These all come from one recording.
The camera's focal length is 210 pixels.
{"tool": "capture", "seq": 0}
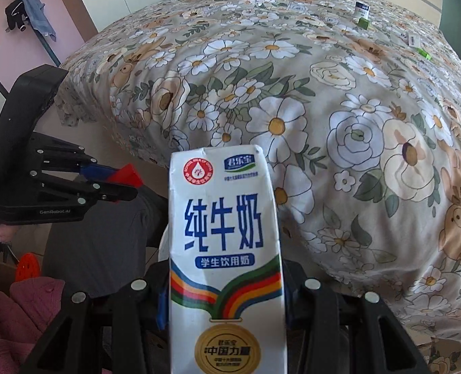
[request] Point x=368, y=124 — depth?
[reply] About 17.6 cm
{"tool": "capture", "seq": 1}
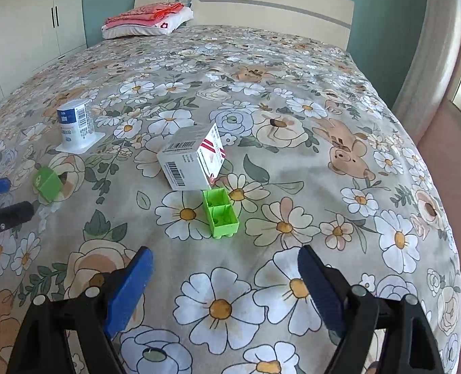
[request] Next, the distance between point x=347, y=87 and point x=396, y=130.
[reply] About 22.8 cm
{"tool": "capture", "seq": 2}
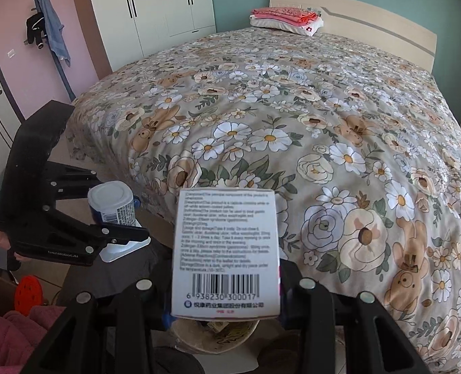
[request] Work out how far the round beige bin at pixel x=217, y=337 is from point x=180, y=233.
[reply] About 60.4 cm
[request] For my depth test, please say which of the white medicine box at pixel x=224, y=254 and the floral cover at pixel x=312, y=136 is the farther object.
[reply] The floral cover
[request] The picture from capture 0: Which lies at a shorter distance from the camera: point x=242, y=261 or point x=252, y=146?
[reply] Point x=242, y=261
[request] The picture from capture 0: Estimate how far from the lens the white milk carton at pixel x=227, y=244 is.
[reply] About 8.4 cm
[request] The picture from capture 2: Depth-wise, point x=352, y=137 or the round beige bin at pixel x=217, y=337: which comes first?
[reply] Point x=352, y=137
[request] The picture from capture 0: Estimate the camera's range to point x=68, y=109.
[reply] About 80.4 cm
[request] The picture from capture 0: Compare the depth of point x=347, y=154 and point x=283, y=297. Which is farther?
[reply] Point x=347, y=154
